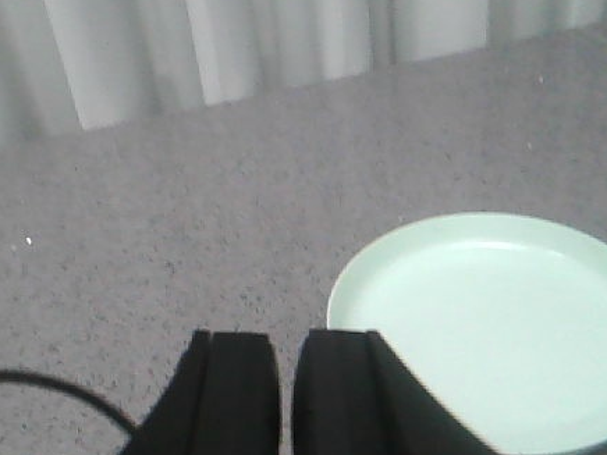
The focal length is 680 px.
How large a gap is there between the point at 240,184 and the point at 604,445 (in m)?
0.339

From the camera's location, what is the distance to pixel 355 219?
1.671 ft

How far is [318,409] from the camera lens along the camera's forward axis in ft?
0.305

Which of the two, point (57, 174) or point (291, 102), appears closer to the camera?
point (57, 174)

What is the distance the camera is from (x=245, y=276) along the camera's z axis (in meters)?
0.469

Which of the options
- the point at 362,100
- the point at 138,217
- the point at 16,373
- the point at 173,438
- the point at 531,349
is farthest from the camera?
the point at 362,100

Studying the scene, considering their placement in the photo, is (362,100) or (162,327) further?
(362,100)

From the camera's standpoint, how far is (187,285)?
469mm

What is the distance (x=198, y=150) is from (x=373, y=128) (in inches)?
6.37

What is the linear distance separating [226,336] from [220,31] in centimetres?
59.6

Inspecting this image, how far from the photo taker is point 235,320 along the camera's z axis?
0.434m

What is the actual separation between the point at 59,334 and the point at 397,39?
471 mm

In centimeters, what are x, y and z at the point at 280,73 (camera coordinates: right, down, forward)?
(-2.5, -16.5, 72.5)

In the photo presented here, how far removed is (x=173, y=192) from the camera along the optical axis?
57.1 cm

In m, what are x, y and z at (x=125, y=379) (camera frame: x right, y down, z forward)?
(-0.105, 0.090, 0.405)

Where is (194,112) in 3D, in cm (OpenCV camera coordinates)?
(-11.2, -11.8, 69.4)

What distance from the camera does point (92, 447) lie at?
367mm

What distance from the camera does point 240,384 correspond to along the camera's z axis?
9.6cm

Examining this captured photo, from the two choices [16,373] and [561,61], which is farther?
[561,61]

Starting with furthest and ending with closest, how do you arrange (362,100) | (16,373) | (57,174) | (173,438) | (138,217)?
(362,100) > (57,174) > (138,217) > (16,373) > (173,438)

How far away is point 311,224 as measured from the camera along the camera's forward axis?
510mm

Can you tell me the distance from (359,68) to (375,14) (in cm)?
5.6

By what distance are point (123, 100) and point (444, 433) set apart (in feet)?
2.169
